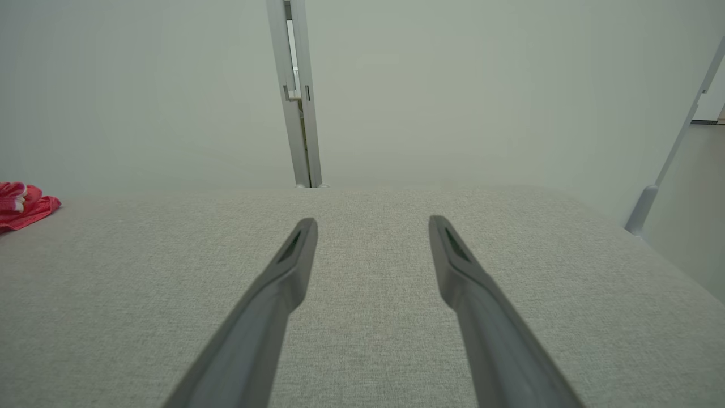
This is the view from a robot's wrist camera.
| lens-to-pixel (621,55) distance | 627 millimetres |
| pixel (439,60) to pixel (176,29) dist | 610 millimetres |
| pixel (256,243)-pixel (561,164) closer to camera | Pixel (256,243) |
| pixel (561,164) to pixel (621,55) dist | 280 millimetres |
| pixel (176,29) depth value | 624 millimetres |
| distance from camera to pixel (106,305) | 256 millimetres |
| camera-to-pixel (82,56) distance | 653 millimetres |
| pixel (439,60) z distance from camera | 647 millimetres |
